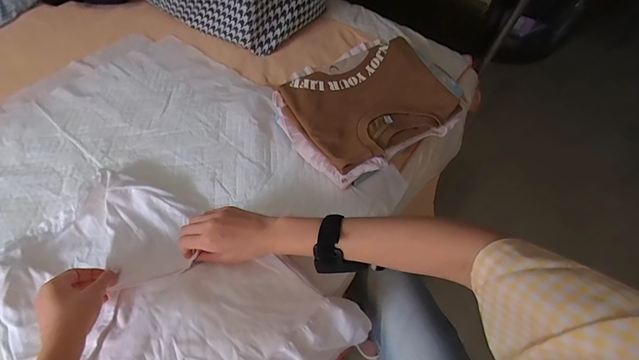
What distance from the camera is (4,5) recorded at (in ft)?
2.814

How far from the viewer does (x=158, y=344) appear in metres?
0.414

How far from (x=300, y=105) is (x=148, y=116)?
309mm

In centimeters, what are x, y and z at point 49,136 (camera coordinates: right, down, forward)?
(-50.5, -8.1, 62.3)

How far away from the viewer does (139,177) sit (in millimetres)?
567

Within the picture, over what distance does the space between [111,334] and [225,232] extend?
19.7 cm

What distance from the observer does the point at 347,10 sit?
942mm

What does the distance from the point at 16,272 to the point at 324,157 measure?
0.460 meters

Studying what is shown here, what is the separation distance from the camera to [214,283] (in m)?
0.460

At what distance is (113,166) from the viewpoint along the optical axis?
582mm

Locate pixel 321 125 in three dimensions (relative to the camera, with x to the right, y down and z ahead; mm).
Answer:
(4, -96, 588)

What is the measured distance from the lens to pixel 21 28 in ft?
2.735

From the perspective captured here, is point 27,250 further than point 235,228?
Yes

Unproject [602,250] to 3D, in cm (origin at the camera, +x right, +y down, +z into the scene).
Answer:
(77.9, 19.3, 91.8)

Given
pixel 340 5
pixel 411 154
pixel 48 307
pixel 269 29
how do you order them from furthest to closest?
pixel 340 5 > pixel 269 29 > pixel 411 154 > pixel 48 307

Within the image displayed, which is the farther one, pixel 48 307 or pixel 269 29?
pixel 269 29

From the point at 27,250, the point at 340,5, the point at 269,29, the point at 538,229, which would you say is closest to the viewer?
the point at 27,250

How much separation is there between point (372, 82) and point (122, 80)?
53.2cm

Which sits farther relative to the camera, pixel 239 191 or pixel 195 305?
pixel 239 191

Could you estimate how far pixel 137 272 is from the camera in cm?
46.9

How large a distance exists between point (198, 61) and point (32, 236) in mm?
476

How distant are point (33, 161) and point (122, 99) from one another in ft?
0.629

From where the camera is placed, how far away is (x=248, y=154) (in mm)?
601
